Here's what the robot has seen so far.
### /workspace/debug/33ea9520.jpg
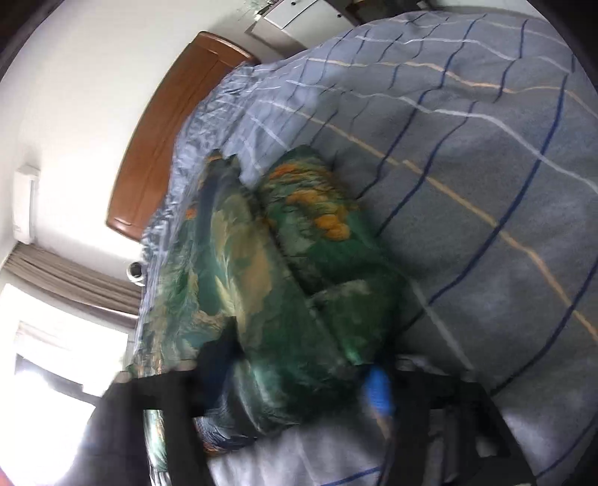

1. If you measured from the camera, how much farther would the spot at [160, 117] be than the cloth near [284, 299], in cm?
114.6
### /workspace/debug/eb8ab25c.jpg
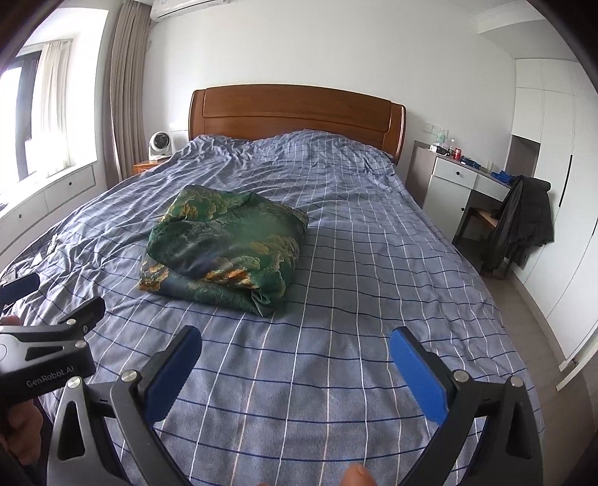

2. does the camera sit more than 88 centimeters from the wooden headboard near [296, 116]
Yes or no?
Yes
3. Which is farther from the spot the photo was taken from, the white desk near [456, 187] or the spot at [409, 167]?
spot at [409, 167]
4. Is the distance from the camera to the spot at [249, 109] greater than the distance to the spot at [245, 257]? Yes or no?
Yes
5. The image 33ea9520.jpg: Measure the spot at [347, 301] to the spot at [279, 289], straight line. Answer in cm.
2.7
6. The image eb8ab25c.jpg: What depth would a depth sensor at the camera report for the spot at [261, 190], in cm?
87.9
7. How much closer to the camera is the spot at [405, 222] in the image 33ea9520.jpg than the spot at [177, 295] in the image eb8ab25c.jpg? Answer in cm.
26.8
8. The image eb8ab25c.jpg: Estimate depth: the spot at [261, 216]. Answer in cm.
45.8
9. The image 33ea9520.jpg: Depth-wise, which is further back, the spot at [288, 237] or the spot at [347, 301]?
spot at [288, 237]
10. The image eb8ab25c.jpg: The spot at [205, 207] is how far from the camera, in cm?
42.6
